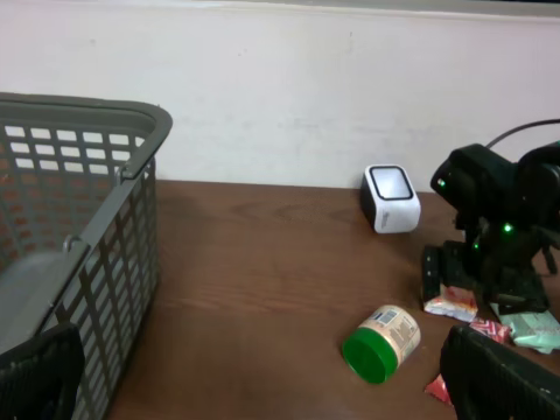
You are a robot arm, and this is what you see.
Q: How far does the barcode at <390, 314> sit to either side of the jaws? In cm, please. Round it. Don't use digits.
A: Right by seventeen centimetres.
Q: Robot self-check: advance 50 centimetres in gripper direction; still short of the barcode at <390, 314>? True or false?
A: False.
